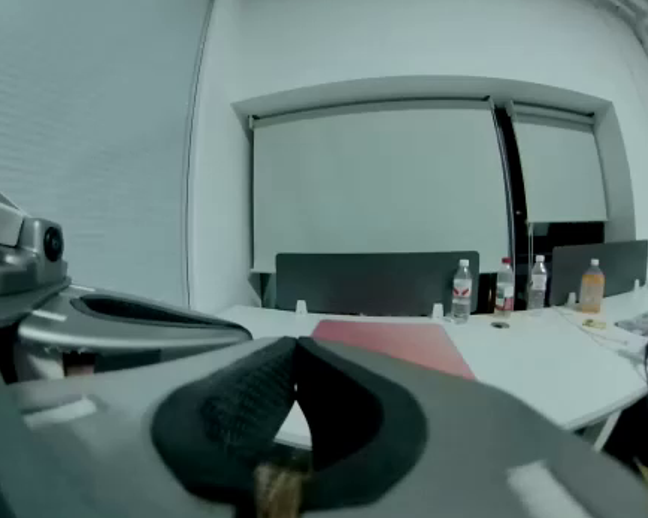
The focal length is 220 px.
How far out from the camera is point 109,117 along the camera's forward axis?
384 mm

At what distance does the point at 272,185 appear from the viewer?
42.69 inches

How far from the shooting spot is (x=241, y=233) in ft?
3.617

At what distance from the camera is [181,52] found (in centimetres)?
55.7

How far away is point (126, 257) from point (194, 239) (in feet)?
0.914

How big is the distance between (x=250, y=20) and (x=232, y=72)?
43.4cm

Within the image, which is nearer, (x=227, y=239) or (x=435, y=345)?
(x=435, y=345)

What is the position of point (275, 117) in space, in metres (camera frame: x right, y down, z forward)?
(-0.249, -0.752, 1.032)

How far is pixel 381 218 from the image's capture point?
1020mm

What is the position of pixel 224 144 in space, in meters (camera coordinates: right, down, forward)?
(-0.457, -0.526, 0.892)

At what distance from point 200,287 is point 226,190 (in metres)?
0.453

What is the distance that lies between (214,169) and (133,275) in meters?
0.542

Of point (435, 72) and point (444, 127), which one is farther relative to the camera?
point (444, 127)

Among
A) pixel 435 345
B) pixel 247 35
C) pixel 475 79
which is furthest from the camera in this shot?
pixel 247 35

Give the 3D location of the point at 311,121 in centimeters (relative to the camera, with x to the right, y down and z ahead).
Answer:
(-5.3, -69.1, 100.7)

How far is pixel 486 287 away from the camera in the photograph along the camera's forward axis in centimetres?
89.9

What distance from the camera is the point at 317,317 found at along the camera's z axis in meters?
0.910

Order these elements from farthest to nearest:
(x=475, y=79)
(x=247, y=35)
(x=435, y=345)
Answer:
(x=247, y=35) → (x=475, y=79) → (x=435, y=345)

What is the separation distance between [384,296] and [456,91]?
101.8cm

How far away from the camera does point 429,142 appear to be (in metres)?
0.933

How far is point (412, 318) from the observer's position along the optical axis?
2.805ft

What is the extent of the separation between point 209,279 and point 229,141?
65.9cm

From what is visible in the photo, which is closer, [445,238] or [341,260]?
[341,260]
